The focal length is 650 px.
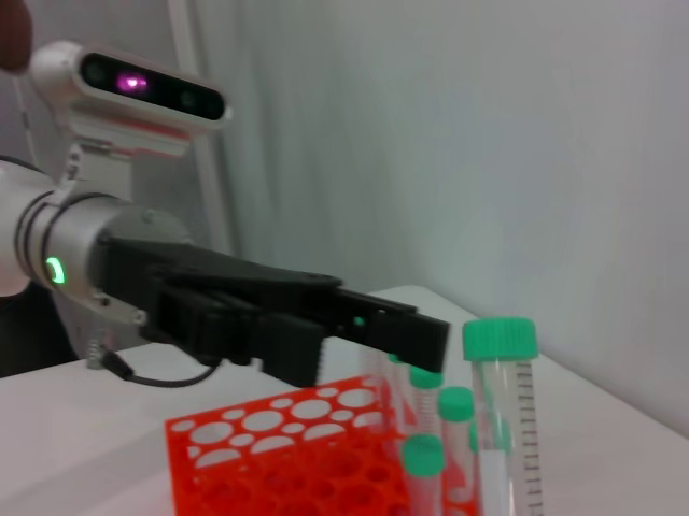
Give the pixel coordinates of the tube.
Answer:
(505, 420)

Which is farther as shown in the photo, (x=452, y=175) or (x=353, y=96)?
(x=353, y=96)

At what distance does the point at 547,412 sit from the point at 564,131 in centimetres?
23.7

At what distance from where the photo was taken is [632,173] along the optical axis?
0.51 meters

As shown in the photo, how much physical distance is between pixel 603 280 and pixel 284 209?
31.35 inches

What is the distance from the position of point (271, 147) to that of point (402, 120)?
50.8 centimetres

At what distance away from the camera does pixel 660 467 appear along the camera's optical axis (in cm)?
47.1

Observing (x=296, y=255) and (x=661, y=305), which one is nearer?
(x=661, y=305)

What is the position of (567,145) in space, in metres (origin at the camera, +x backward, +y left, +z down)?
(-0.560, -0.184, -0.098)

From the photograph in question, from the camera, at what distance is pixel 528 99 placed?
592mm

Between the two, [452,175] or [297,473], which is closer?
[297,473]

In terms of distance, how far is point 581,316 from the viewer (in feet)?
1.94

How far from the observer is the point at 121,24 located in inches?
61.93

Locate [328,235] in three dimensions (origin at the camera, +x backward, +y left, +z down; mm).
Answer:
(-1090, 39, -40)

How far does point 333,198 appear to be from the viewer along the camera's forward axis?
104.2cm

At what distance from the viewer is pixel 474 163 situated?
684 millimetres

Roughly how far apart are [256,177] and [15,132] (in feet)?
2.31

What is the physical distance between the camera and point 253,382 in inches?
24.27
